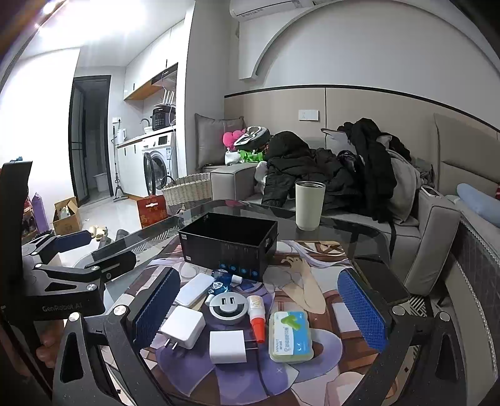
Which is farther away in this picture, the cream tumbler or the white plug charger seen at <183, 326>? cream tumbler
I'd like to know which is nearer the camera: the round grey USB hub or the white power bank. round grey USB hub
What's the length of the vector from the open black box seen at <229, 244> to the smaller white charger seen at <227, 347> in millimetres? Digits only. 179
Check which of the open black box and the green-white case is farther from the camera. open black box
